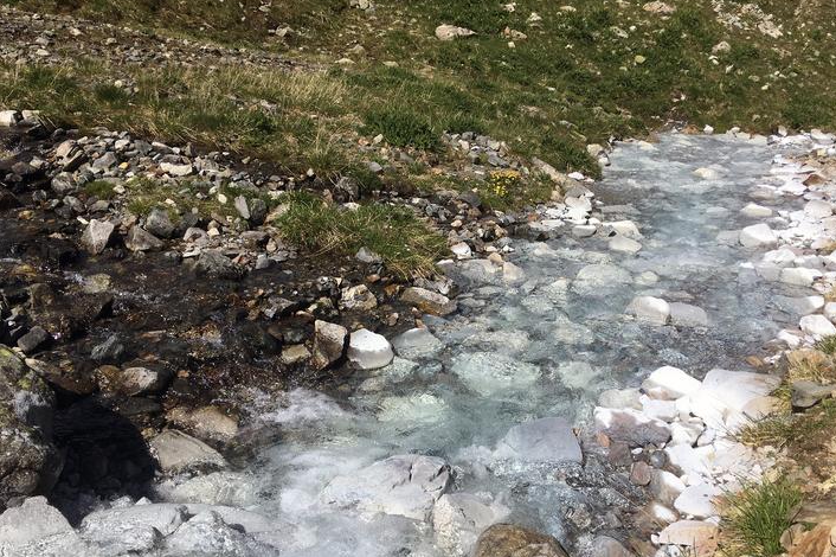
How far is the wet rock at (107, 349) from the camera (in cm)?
657.8
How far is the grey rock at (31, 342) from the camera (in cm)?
652.3
